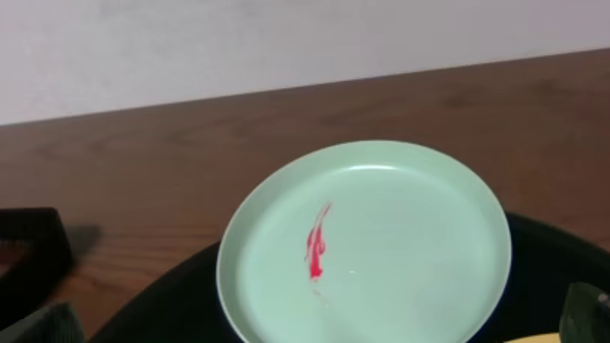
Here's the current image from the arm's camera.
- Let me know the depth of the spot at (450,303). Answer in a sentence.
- The depth is 0.289 m.
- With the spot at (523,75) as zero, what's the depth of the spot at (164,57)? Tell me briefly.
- Around 0.109 m, I think.
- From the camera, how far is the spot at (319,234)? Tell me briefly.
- 0.348 m or so.
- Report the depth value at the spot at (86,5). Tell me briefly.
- 0.627 m or so.
